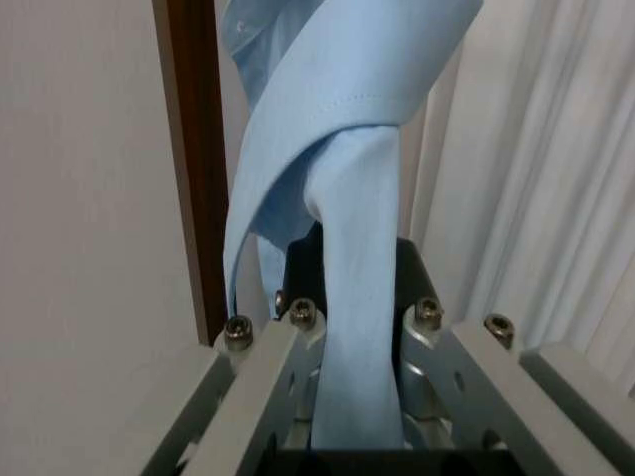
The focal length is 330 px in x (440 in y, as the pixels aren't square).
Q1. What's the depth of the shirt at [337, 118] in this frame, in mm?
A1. 98 mm

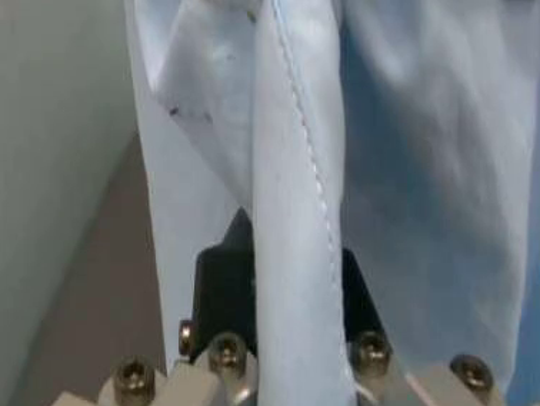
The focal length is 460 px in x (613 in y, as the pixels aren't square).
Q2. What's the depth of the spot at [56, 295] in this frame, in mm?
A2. 679 mm

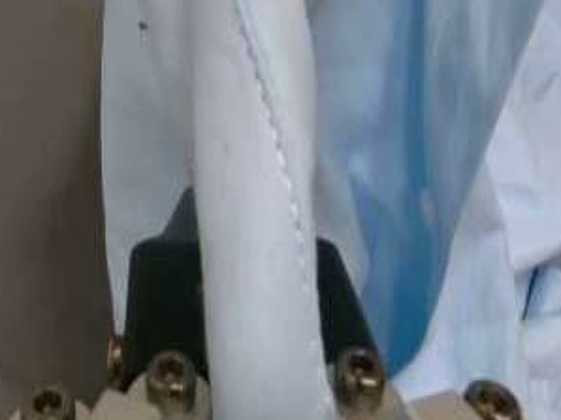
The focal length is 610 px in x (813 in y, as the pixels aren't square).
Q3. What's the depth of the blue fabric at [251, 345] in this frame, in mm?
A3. 93 mm

